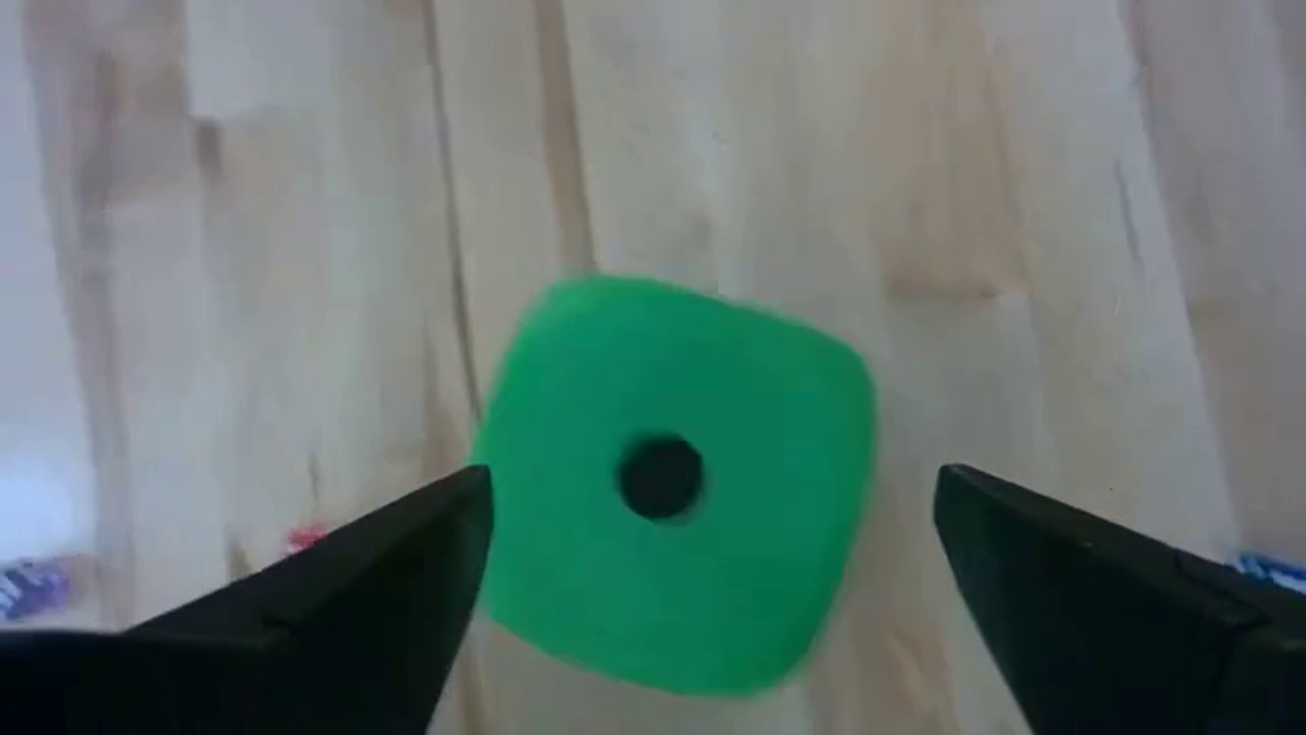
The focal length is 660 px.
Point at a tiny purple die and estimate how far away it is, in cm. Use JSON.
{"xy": [33, 580], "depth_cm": 20.4}
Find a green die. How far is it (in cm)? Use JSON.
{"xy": [678, 437], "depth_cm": 12.6}
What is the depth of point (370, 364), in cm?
21.2
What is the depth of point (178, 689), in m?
0.05
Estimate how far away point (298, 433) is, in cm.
21.1
